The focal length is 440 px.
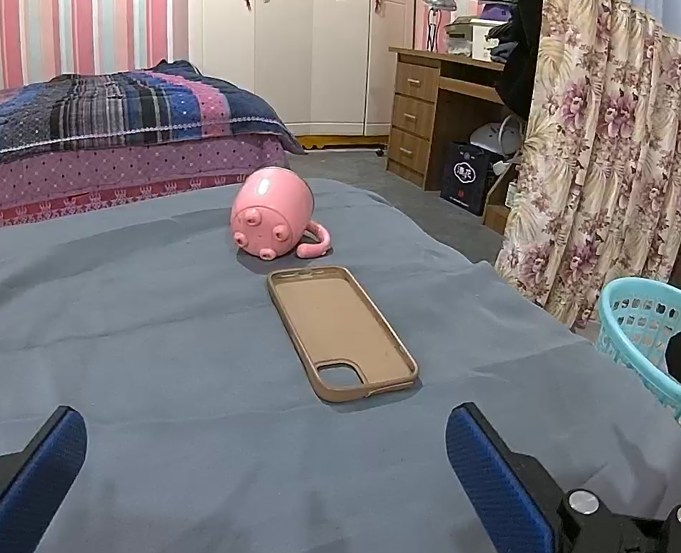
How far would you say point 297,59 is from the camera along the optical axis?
2.550 m

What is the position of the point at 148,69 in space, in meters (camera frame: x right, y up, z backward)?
(-1.199, 1.372, -2.460)

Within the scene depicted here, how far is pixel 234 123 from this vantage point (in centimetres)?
120.8

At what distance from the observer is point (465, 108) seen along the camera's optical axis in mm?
2162

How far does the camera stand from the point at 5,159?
0.923m

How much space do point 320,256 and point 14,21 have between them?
122.30 inches

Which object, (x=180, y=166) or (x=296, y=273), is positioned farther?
(x=180, y=166)

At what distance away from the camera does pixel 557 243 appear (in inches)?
39.64

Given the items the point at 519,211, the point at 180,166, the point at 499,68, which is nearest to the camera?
the point at 519,211

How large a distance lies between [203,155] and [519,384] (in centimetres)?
112.9

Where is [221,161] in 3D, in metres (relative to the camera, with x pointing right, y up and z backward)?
(-0.342, 0.343, -1.239)

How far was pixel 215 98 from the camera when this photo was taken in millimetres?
1214

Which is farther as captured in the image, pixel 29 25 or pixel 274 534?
pixel 29 25

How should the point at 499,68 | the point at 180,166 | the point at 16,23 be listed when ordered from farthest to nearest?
the point at 16,23 > the point at 499,68 > the point at 180,166

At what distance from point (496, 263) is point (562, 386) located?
0.854 metres

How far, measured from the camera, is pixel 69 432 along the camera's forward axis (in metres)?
0.087

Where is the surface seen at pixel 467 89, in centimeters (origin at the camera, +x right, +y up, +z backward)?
(63.0, 87.3, -191.0)

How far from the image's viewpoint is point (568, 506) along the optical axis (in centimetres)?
6.8

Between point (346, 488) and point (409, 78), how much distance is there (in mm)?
2383

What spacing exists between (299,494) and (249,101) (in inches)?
50.02

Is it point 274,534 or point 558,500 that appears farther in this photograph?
point 274,534

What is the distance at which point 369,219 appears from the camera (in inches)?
20.63

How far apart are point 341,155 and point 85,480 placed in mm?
2744
